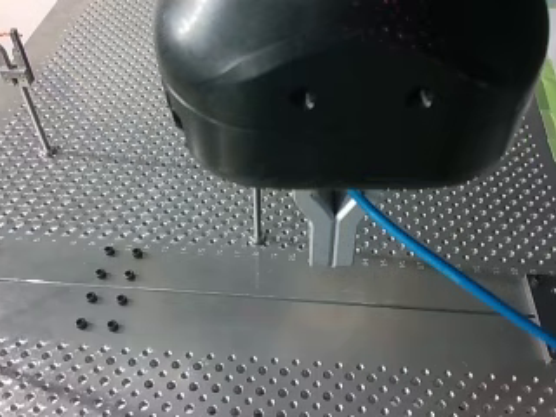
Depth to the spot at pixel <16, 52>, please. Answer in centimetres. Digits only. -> 58.3
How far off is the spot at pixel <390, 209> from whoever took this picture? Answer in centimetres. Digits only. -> 62.5
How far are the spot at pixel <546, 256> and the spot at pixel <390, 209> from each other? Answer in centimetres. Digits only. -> 17.9
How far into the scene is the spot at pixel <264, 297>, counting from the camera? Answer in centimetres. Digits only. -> 54.0
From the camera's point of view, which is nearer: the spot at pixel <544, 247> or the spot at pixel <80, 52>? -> spot at pixel <544, 247>
